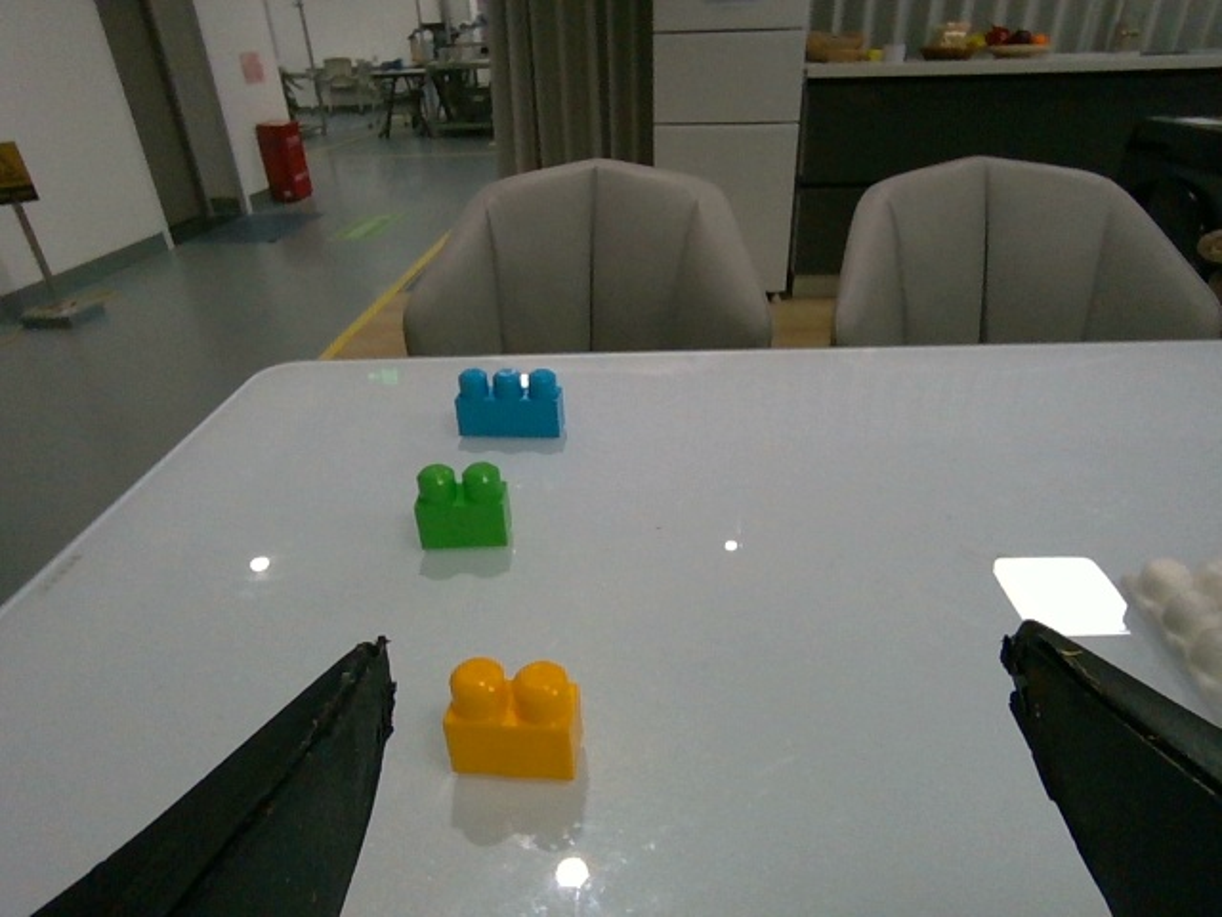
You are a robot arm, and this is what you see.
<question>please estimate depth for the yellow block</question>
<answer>14.5 inches.</answer>
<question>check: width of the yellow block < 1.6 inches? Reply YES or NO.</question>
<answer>NO.</answer>
